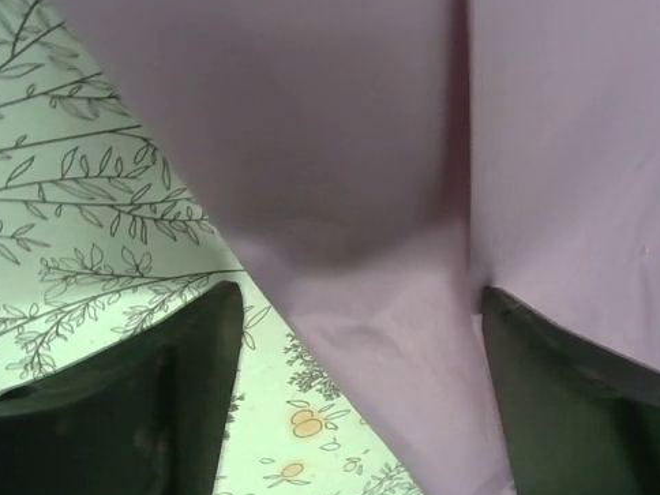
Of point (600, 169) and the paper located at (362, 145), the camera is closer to the paper located at (362, 145).
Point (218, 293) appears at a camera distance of 137 mm.
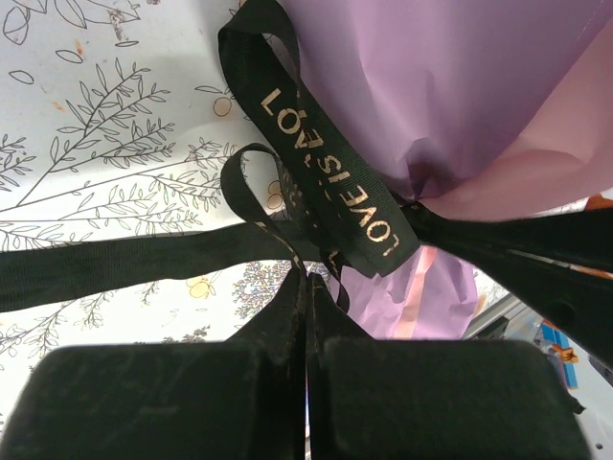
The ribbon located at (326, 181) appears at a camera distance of 160 mm.
